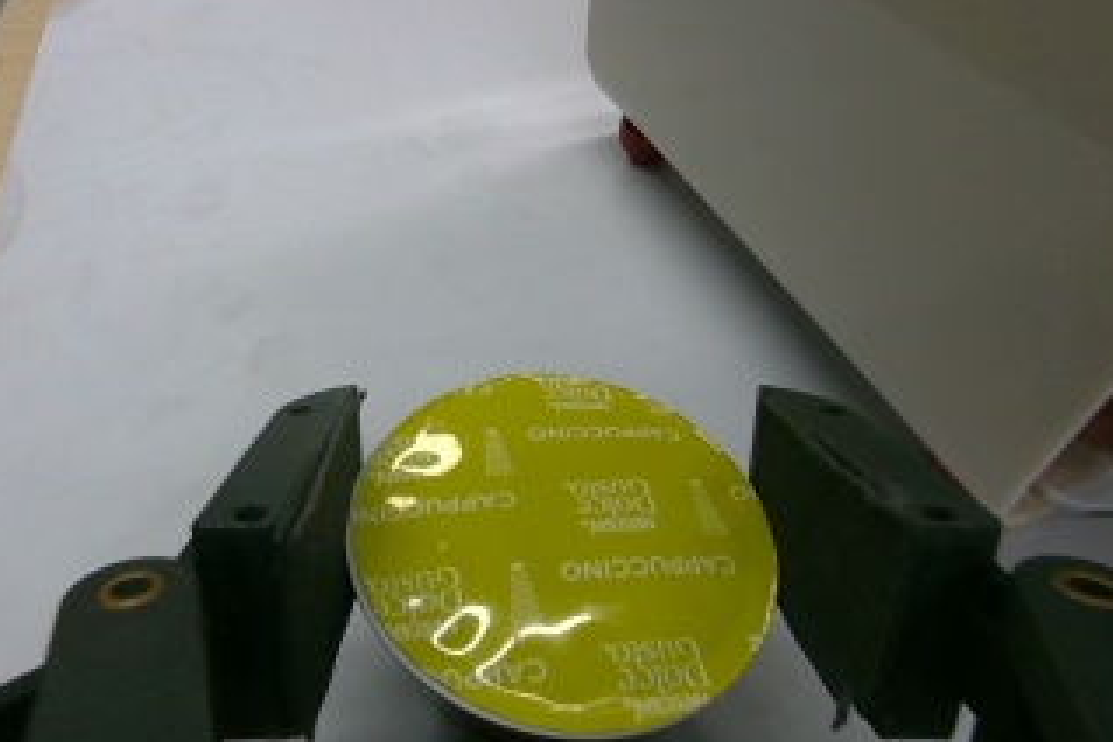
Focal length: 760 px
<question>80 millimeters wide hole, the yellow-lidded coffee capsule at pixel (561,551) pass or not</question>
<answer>yes</answer>
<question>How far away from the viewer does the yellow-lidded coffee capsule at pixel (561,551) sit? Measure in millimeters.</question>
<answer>84 millimeters</answer>
